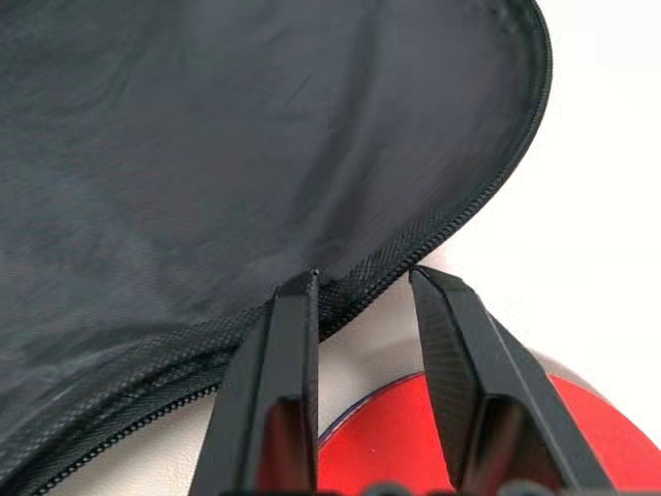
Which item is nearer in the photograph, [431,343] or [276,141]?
[431,343]

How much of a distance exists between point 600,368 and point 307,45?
0.175m

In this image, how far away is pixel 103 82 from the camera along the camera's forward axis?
0.163 m

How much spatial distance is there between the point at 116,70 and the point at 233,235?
0.095 m

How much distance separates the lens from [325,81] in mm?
164

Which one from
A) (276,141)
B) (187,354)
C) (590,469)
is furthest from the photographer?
(276,141)

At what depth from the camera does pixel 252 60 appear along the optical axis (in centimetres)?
16.6

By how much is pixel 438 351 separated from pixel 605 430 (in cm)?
10.1

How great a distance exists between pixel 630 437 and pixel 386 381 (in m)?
0.085

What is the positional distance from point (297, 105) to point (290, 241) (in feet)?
0.202

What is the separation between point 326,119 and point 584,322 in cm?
12.9

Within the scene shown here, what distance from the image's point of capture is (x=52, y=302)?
0.120 metres

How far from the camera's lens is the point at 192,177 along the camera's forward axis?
14.0cm

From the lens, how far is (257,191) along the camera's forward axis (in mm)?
138

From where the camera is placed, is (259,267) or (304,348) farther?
(259,267)

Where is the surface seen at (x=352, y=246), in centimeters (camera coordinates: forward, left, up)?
(12.4, -0.8, 0.0)

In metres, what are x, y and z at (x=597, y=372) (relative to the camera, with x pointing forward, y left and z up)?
(0.157, -0.105, -0.049)

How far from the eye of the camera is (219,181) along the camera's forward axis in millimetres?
139

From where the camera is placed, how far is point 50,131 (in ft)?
0.484

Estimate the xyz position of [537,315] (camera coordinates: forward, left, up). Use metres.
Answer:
(0.158, -0.082, -0.027)

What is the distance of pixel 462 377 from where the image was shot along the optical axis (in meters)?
0.066

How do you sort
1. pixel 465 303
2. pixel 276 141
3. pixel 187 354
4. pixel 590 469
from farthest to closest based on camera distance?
pixel 276 141, pixel 187 354, pixel 465 303, pixel 590 469
